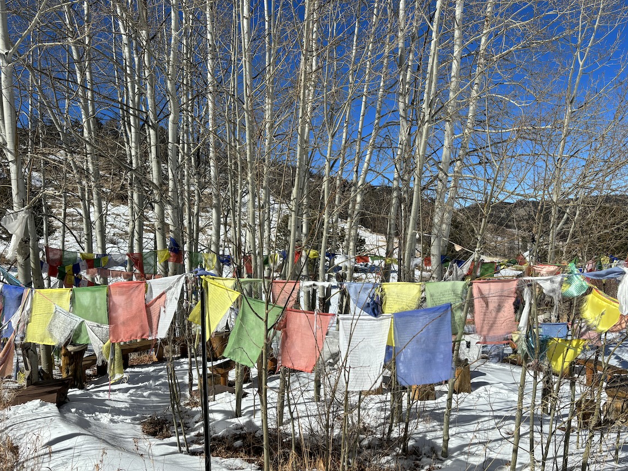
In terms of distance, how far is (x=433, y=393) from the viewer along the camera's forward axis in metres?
8.32

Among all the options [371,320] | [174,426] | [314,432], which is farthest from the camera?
[174,426]

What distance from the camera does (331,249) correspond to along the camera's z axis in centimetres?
1519

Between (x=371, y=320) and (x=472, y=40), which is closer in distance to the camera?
(x=371, y=320)

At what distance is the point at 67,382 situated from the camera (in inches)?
302

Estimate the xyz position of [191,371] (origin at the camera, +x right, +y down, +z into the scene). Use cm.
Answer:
(-203, 225, 758)

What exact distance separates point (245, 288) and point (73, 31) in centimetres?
519

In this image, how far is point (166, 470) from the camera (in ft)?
17.2

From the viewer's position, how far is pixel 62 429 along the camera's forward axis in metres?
6.06

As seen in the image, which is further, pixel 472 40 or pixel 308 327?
pixel 472 40

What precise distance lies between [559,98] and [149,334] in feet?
20.8

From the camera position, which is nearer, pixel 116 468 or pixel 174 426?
pixel 116 468

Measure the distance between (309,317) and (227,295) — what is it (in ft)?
3.00

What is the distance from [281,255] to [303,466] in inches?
293

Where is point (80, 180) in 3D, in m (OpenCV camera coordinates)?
(-5.59, -1.31, 10.81)

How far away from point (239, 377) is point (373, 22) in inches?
244

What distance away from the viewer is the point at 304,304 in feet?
30.7

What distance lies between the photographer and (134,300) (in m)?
5.61

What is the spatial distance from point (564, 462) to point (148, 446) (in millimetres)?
5279

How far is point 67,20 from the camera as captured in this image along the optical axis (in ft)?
26.5

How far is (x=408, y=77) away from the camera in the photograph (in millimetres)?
7671

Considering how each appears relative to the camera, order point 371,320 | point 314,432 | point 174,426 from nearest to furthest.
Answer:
point 371,320 → point 314,432 → point 174,426

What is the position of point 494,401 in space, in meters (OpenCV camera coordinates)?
(3.21, 2.95, 8.24)
